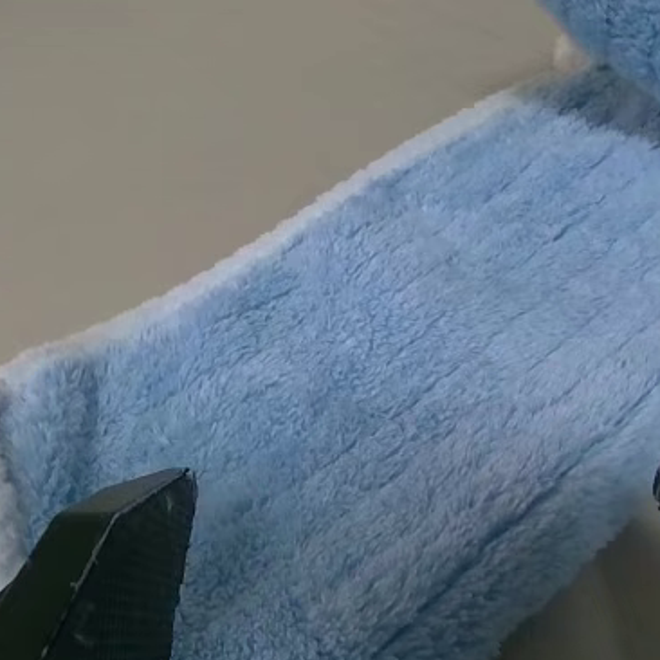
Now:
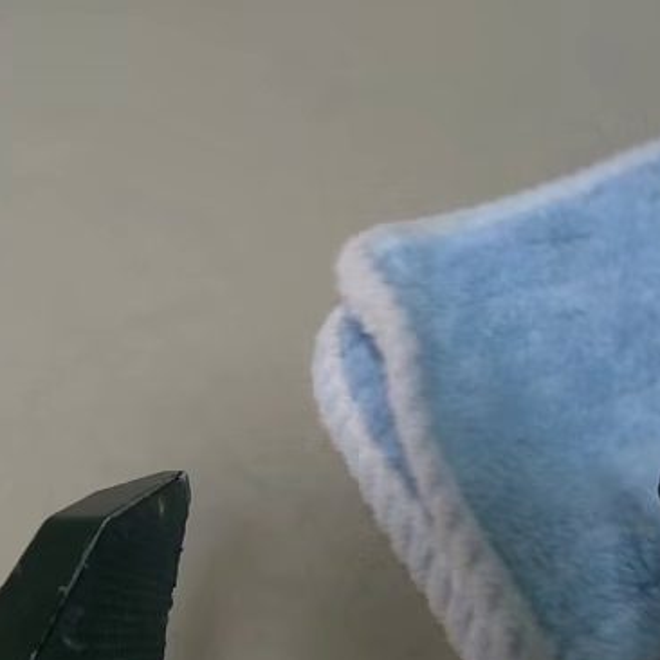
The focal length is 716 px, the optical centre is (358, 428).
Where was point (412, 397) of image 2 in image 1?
hidden
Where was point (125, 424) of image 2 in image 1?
out of view
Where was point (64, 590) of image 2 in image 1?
on the gripper
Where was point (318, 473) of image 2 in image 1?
hidden
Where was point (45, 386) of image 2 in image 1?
out of view
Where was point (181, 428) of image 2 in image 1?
out of view
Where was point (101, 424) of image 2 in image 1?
out of view
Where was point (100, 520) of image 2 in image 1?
on the gripper
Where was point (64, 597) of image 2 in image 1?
on the gripper
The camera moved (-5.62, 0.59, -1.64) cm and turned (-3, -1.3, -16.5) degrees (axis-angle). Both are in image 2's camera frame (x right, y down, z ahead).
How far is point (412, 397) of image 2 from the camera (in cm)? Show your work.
Same point in image 1: hidden, so can't triangulate
Depth ~ 13.1 cm
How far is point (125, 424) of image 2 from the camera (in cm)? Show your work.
Same point in image 1: out of view, so can't triangulate
Depth ~ 14.9 cm
